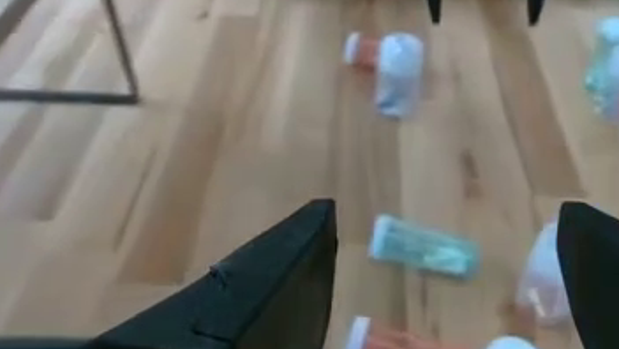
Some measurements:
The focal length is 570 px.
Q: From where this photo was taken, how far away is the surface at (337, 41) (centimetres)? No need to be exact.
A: 51 cm
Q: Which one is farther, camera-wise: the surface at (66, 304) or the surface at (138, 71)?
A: the surface at (138, 71)
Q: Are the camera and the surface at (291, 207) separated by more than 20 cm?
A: yes
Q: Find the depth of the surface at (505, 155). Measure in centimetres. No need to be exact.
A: 41 cm
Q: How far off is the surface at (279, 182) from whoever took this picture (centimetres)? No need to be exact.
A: 40 cm
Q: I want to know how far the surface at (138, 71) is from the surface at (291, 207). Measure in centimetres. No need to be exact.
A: 19 cm
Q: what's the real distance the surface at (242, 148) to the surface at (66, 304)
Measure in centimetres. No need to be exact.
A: 15 cm
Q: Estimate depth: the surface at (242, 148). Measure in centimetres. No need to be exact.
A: 42 cm
